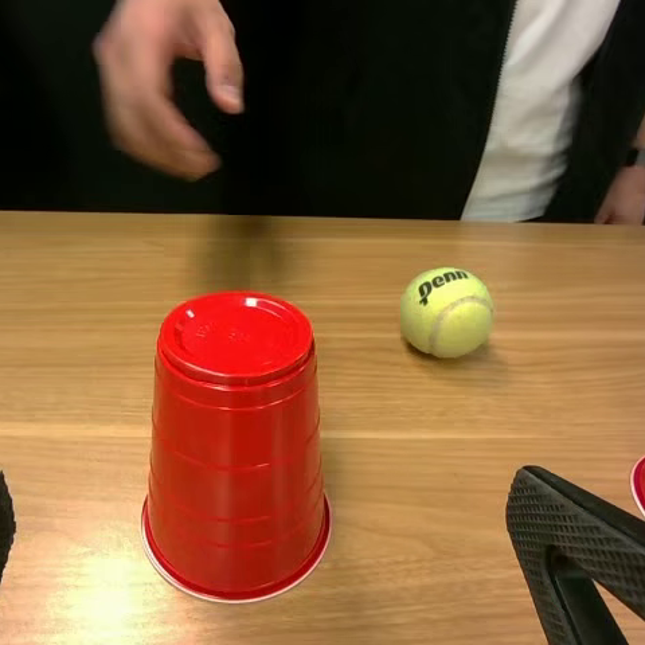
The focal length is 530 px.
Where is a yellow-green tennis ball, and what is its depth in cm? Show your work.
Position in the image: (445, 308)
Opposite edges: (401, 312), (492, 312)
Size in pixels = 492 - 401 = 91 px
Real size ≈ 6.1 cm
Distance = focal length · real size / size in pixels = 530 · 6.1 / 91 = 35.5 cm
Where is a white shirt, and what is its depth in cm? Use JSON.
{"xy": [555, 34], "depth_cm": 54.1}
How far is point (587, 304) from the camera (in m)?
0.46
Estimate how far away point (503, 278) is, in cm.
49.7
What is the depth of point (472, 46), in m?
0.55
